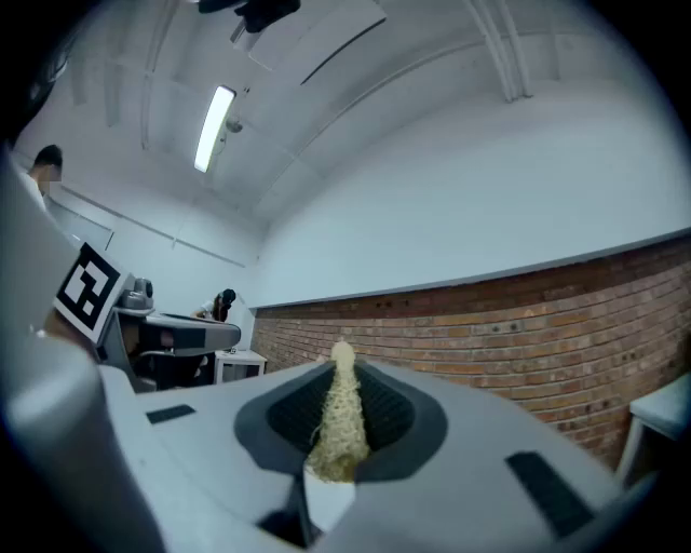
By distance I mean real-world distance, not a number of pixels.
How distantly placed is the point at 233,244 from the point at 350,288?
253.8cm

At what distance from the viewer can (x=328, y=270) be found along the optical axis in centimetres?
126.0

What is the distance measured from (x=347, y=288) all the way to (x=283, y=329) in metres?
1.081

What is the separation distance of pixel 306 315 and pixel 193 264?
2.125 m

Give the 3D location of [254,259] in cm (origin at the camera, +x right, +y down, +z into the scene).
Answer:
(-165.7, -37.7, 271.3)

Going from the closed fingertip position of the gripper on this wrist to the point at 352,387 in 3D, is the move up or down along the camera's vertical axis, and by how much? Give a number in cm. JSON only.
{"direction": "down", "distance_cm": 1.8}

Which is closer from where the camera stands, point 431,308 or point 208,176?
point 431,308

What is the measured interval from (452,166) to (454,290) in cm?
75.5

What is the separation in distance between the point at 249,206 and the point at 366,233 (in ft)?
8.531

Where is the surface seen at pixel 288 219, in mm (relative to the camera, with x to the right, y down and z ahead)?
(-846, -900, 2260)

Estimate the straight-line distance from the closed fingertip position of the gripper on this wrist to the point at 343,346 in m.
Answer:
0.017

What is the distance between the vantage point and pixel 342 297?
113.8 centimetres

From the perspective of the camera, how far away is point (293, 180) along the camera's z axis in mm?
2029

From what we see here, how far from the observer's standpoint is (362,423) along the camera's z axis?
0.081 meters

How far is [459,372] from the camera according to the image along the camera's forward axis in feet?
2.014

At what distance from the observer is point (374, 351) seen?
949 mm

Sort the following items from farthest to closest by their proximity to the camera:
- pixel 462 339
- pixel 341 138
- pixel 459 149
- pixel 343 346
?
pixel 341 138
pixel 459 149
pixel 462 339
pixel 343 346

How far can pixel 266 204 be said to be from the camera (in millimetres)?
2498

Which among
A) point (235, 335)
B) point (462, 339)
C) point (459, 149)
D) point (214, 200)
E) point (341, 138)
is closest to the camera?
point (235, 335)

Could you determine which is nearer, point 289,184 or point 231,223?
point 289,184

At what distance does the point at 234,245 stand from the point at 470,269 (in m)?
3.159

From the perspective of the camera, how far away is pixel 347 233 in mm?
1244

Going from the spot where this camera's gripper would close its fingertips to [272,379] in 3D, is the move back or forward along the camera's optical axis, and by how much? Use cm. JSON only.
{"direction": "back", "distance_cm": 3.0}

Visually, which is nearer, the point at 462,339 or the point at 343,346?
the point at 343,346

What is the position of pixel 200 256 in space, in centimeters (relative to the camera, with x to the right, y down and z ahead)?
(-231.2, -38.4, 207.6)

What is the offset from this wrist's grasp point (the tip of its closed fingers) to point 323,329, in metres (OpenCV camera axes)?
(-0.179, 0.351, 1.193)

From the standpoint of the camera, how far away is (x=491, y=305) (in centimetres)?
61.2
